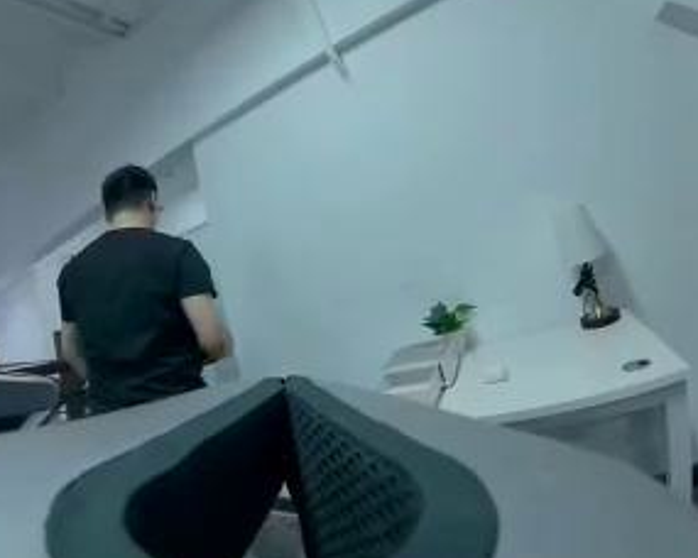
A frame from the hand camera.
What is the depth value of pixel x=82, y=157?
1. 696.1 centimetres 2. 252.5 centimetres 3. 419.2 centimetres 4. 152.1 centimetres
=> 2
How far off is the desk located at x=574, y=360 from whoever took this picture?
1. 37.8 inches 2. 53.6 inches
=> 1
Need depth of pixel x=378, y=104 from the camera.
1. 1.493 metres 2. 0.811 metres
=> 1
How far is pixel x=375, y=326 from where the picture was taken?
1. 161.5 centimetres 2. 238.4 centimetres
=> 1
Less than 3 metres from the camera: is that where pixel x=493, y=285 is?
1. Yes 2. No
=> 1
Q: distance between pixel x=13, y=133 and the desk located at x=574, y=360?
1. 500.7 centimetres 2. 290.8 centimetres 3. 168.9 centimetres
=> 1
